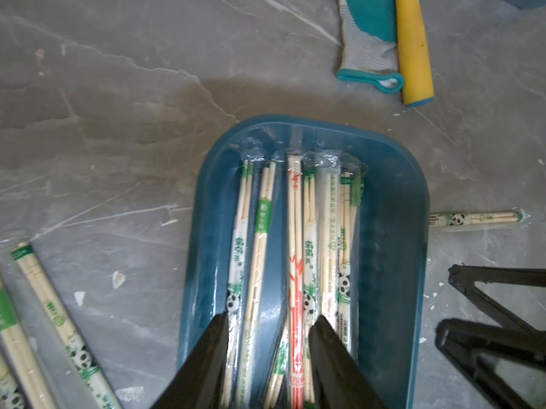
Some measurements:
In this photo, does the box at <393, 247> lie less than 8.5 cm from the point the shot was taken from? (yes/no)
No
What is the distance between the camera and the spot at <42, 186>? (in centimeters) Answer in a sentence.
The range from the camera to the spot at <42, 186> is 16 cm.
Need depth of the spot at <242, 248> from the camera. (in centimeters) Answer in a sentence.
The camera's distance to the spot at <242, 248> comes out to 20 cm.
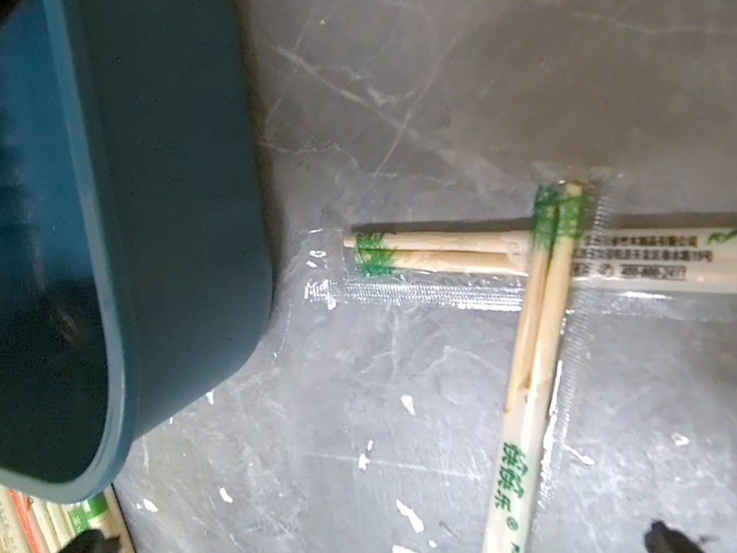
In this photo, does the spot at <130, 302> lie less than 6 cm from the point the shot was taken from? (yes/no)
No
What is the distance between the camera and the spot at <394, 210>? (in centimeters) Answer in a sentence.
The range from the camera to the spot at <394, 210> is 15 cm.
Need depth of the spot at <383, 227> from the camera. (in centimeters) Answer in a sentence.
The camera's distance to the spot at <383, 227> comes out to 16 cm.
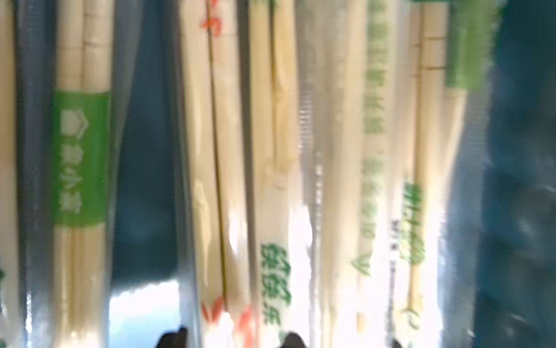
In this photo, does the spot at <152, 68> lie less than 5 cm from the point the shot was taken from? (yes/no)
No
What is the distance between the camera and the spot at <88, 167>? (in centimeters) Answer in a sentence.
The range from the camera to the spot at <88, 167> is 9 cm.
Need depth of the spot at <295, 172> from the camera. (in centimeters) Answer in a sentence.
The camera's distance to the spot at <295, 172> comes out to 10 cm.
